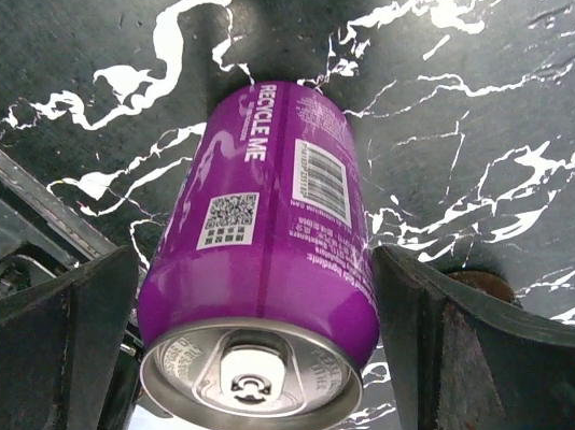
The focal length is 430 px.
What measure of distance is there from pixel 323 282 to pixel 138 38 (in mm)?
126

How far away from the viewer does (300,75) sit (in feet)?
0.56

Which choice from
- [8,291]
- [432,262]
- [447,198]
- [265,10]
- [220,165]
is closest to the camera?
[220,165]

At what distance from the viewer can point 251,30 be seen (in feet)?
0.52

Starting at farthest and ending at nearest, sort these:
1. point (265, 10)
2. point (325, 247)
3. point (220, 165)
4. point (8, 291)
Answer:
1. point (8, 291)
2. point (265, 10)
3. point (220, 165)
4. point (325, 247)

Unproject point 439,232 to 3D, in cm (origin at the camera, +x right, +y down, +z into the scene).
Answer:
(7.9, 0.9, 22.1)

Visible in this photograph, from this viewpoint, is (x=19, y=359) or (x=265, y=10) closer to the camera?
(x=19, y=359)

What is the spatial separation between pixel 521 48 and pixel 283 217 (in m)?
0.12

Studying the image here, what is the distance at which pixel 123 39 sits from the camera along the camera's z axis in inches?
6.36

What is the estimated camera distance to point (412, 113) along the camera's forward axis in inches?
7.00

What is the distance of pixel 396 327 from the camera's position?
0.406ft

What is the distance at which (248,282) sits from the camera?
0.299ft

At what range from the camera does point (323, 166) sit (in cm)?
12.7

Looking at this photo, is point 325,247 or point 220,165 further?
point 220,165

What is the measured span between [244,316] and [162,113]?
0.12 m

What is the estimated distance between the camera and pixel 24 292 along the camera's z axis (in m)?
0.10

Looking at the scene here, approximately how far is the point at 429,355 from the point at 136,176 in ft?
0.52

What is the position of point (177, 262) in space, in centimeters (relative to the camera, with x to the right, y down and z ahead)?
(-2.6, 1.1, 9.9)

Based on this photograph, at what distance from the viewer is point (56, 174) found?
0.679 ft

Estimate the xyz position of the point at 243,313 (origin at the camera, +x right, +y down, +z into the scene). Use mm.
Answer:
(-9, 20, 88)

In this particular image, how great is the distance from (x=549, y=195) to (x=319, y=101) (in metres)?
0.12

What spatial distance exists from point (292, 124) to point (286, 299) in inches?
2.62

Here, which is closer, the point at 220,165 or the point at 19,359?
the point at 19,359
